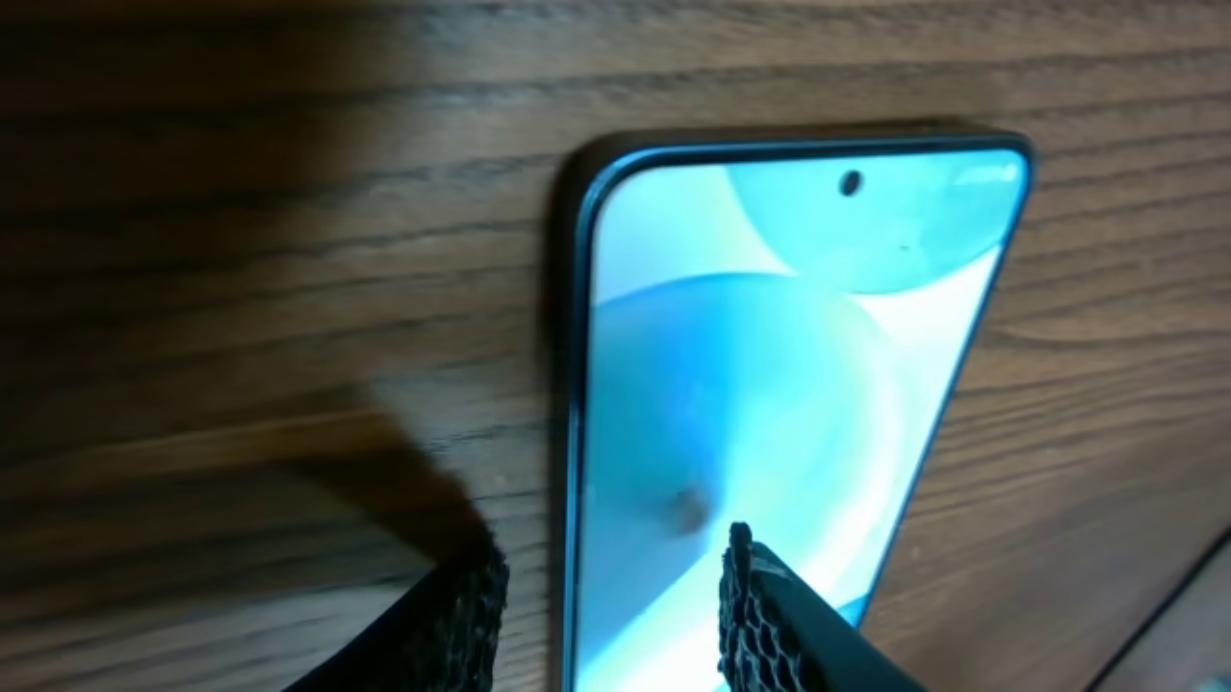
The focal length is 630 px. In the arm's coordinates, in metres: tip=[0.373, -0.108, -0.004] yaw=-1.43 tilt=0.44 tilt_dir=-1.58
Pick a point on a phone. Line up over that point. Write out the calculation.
Phone: at (789, 252)
Where the gripper would land: (604, 556)
Gap right in the image ~ 0.027 m
Gap up in the image ~ 0.047 m
Image right, in the arm's axes = (cos(yaw), sin(yaw)) = (cos(-1.43), sin(-1.43)) = (0.140, -0.990)
Image up, in the arm's axes = (-sin(yaw), cos(yaw)) = (0.990, 0.140)
Move = gap right * image right + gap up * image up = 0.027 * (0.140, -0.990) + 0.047 * (0.990, 0.140) = (0.050, -0.020) m
Target = tip + move = (0.373, -0.108) + (0.050, -0.020) = (0.423, -0.128) m
Length of the move = sqrt(0.050**2 + (-0.020)**2) = 0.054 m
Already lined up (within 0.02 m)? 0.054 >= 0.02, so no
